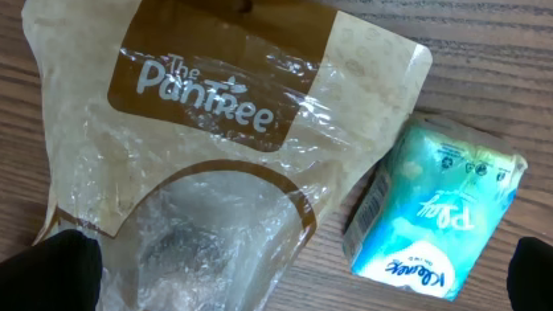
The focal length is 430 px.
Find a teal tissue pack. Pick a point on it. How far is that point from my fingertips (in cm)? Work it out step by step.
Where the fingertips would meet: pixel (296, 256), depth ≈ 9.5 cm
Teal tissue pack: pixel (450, 171), depth ≈ 17.0 cm
Forward = object depth - fingertip depth = 17.0 - 9.5 = 7.5 cm
Right of the fingertips ≈ 6.1 cm
Down from the fingertips ≈ -0.7 cm
Straight-line distance = √(forward² + right² + down²) = √(7.5² + 6.1² + (-0.7)²) = 9.7 cm
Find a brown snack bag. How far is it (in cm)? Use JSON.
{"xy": [229, 91], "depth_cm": 16.6}
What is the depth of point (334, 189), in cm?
18.7
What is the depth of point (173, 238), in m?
0.18
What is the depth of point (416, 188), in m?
0.17
